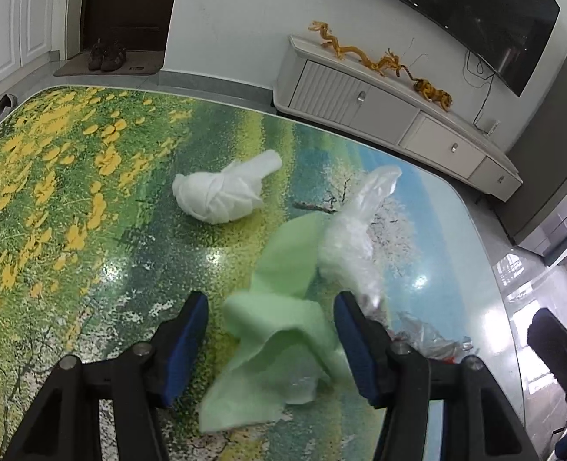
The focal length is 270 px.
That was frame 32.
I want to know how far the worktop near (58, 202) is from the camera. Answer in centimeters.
13.0

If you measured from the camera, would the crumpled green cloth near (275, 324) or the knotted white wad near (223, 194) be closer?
crumpled green cloth

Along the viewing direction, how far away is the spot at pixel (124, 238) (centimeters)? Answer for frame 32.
13.5

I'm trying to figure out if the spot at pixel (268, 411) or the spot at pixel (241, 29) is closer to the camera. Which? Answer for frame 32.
spot at pixel (268, 411)

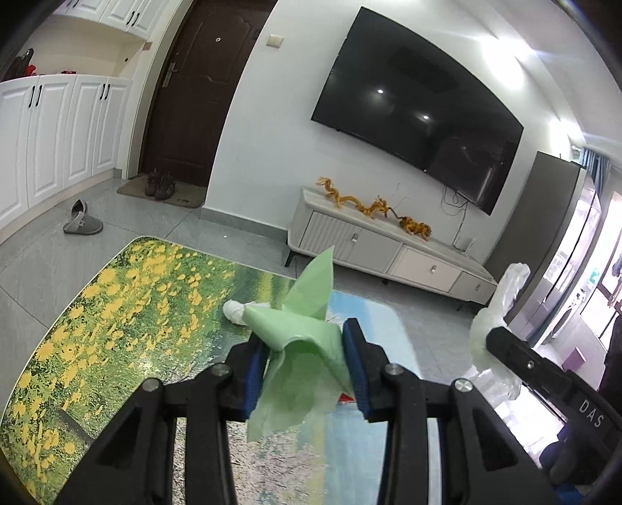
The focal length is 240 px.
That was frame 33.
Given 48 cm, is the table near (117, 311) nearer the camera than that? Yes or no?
Yes

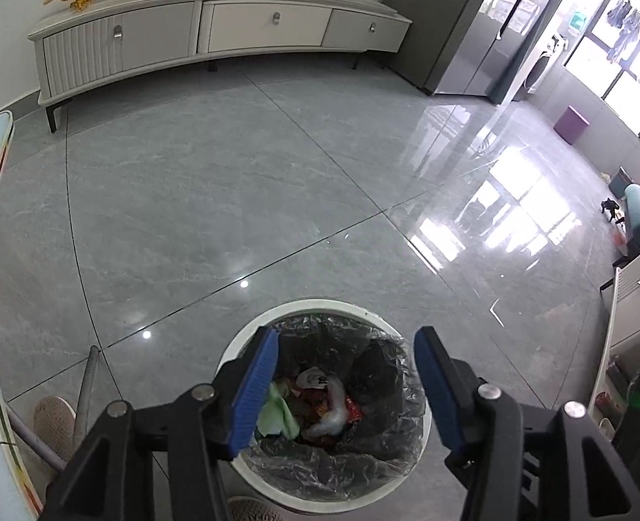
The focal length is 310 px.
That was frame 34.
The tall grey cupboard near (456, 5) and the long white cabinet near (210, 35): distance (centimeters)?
124.7

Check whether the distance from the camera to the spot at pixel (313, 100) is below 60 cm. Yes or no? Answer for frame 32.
No

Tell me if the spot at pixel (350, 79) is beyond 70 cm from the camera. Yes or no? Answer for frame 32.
Yes

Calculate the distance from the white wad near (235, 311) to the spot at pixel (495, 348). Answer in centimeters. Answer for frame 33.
30.4

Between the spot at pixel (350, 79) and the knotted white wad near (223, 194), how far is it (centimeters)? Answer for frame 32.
103.2

